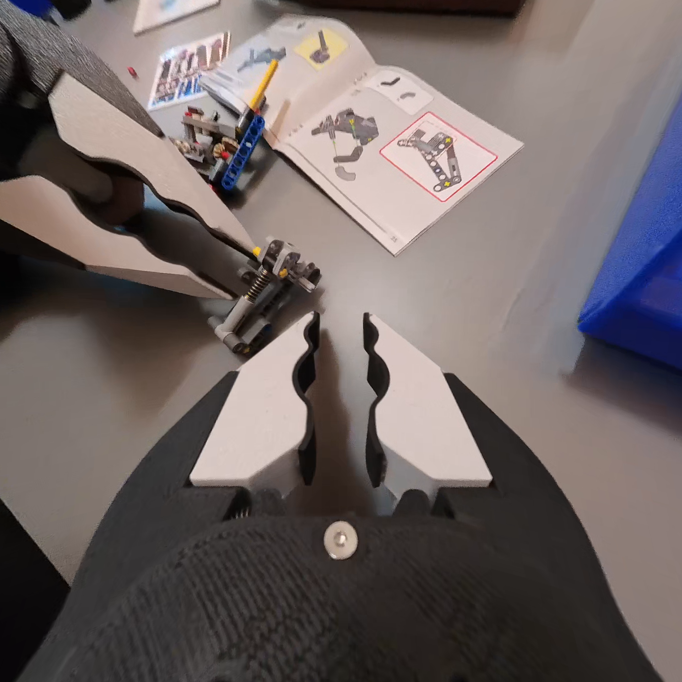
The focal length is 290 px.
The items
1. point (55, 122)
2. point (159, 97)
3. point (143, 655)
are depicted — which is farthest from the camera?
point (159, 97)

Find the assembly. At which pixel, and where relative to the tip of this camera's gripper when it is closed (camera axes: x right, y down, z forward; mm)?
(265, 295), offset (-42, -11, 6)

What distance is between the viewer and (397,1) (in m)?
0.225

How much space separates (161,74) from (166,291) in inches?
9.83

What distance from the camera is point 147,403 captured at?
0.562ft

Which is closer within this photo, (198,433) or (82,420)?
(198,433)

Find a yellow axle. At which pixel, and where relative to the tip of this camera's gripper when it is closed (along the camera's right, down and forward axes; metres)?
(264, 85), offset (-0.052, -0.159, 0.041)

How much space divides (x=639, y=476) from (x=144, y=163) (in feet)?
0.811

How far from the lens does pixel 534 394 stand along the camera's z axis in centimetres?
13.0

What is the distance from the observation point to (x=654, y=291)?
3.39 inches

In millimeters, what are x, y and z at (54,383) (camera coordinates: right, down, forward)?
(-191, 28, 190)

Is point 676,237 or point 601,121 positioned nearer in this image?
point 676,237

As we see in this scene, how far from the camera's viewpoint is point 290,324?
6.60 inches

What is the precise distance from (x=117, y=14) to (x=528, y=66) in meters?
0.469

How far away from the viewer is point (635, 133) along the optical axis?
0.158 m

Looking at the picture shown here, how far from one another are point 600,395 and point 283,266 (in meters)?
0.155

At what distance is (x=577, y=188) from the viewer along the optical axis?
15.6cm

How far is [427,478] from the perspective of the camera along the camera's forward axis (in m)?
0.063

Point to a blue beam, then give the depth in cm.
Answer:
[244, 153], 19.7 cm

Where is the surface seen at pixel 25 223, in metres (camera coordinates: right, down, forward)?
(-0.135, -0.050, 0.123)
